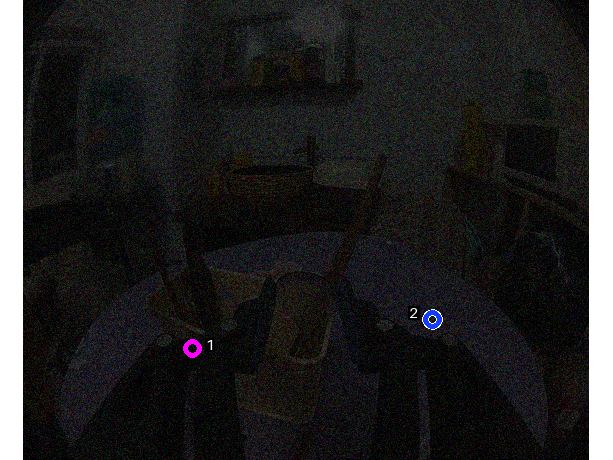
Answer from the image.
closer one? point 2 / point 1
point 1

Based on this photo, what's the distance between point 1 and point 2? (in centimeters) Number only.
35.8

